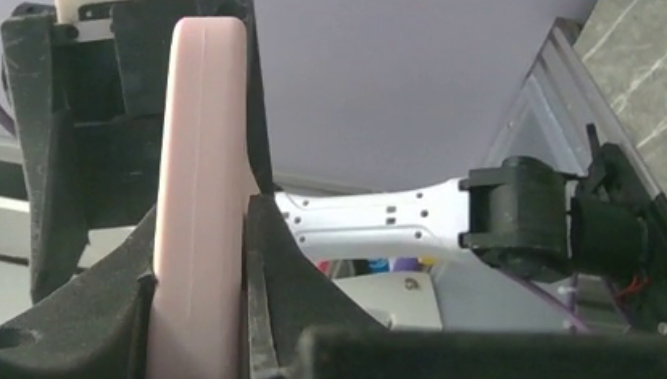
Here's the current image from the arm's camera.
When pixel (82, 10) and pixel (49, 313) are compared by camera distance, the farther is pixel (82, 10).
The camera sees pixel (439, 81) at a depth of 85.5 cm.
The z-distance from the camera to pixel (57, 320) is 7.8 cm.
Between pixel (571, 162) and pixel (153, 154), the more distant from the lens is pixel (571, 162).
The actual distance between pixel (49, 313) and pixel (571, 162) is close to 71.5 cm.
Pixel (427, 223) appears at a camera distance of 59.0 cm.
